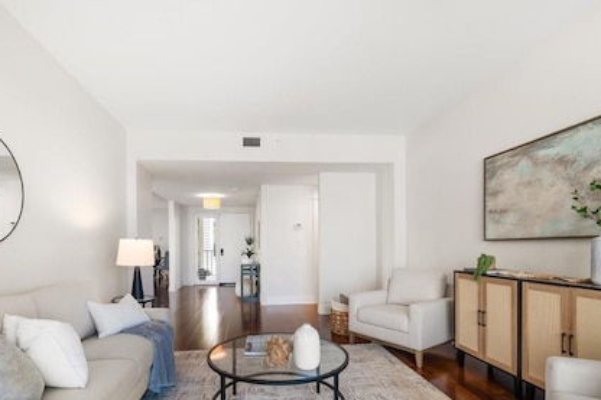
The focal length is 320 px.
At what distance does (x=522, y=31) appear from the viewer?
8.64ft

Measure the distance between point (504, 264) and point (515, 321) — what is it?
0.74 meters

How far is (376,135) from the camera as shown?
4.77m

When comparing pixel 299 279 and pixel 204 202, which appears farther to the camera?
pixel 204 202

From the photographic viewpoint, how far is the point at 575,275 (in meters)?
2.42

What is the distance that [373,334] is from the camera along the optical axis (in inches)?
134

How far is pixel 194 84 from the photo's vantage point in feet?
10.0

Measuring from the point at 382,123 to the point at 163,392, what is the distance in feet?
12.4

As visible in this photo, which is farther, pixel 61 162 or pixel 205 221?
pixel 205 221

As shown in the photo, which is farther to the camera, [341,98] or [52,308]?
[341,98]

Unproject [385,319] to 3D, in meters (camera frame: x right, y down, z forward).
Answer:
(0.83, 1.25, 3.29)

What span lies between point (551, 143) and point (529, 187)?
351 mm

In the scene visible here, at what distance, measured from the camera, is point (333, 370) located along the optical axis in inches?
71.2

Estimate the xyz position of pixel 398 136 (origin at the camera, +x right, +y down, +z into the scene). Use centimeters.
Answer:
(130, -83, 484)

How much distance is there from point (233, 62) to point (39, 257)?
2.15m

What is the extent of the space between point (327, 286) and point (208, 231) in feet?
17.1

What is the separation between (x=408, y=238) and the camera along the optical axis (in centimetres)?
470

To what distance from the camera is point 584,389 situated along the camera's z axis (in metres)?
1.56

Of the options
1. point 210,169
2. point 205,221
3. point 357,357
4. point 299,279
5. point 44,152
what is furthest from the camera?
point 205,221

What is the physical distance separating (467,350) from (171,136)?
4.04 meters

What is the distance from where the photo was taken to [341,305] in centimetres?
414

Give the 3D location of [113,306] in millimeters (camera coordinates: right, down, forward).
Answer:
(-1503, 860, 2356)

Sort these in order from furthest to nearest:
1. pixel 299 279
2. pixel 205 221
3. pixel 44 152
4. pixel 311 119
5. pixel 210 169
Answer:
pixel 205 221 > pixel 299 279 > pixel 210 169 > pixel 311 119 > pixel 44 152
